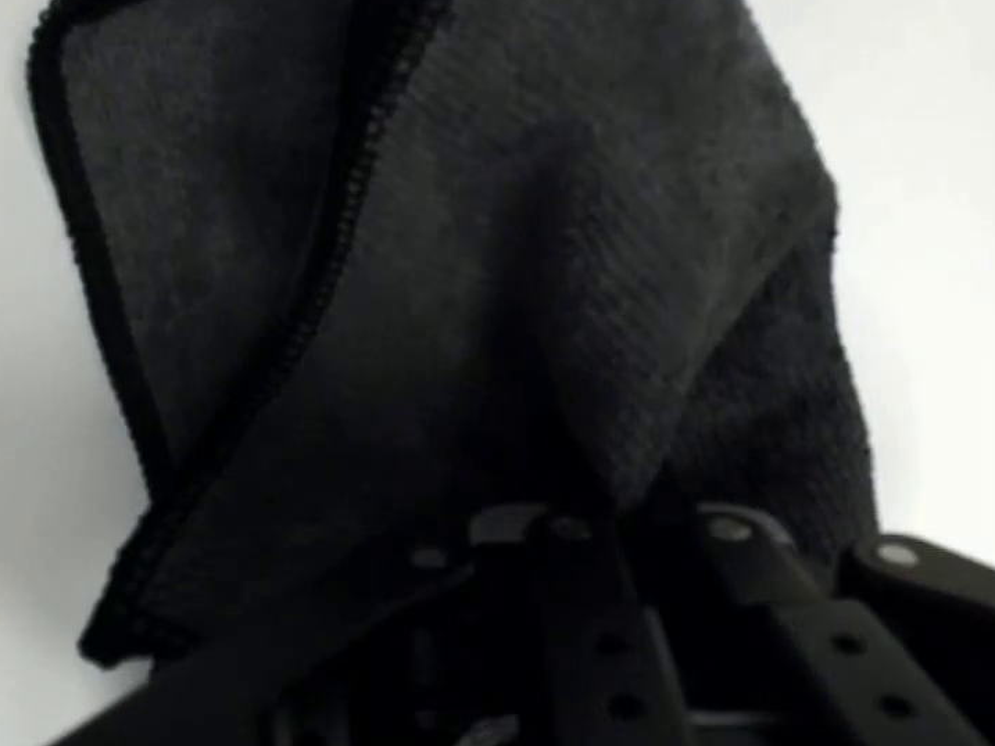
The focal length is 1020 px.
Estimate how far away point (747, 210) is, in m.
0.144
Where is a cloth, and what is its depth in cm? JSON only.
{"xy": [444, 185], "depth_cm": 15.1}
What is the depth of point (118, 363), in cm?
18.2
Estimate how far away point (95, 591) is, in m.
0.194
